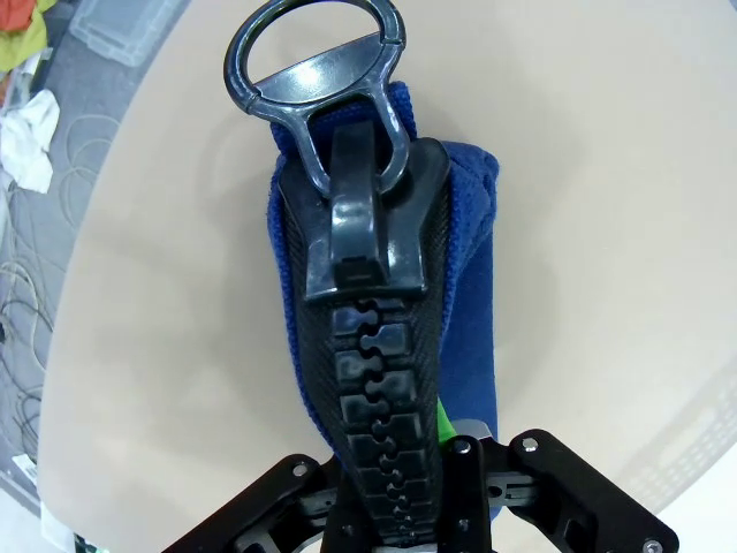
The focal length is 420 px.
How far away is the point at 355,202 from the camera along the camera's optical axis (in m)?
0.069

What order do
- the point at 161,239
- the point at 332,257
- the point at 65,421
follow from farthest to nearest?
the point at 65,421, the point at 161,239, the point at 332,257

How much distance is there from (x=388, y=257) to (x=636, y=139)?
0.139 m

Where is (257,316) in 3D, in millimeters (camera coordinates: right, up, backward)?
(-48, -14, -175)

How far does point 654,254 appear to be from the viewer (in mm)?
160

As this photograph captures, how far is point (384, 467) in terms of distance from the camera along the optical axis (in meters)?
0.074

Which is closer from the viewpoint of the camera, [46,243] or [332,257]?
[332,257]

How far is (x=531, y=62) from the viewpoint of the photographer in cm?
13.1

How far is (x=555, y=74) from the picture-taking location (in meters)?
0.132

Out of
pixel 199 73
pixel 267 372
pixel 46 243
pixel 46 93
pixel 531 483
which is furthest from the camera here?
pixel 46 243

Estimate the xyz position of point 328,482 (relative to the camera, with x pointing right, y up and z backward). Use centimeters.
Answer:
(-1.0, -5.1, -9.9)

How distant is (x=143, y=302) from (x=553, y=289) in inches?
7.22

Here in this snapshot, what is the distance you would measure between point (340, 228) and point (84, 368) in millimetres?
205

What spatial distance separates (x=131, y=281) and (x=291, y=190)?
0.130m

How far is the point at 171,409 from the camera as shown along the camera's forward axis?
20.0 centimetres

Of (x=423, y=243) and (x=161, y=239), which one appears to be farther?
(x=161, y=239)

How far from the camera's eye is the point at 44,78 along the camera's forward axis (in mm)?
858

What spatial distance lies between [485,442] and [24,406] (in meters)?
2.053

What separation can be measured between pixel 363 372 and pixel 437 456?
0.027 m

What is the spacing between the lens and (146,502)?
0.787 ft

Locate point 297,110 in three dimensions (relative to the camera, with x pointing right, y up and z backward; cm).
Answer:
(-1.4, 3.5, -7.8)

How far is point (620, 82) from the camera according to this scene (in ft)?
0.430

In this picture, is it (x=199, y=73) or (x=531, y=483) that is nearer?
(x=531, y=483)
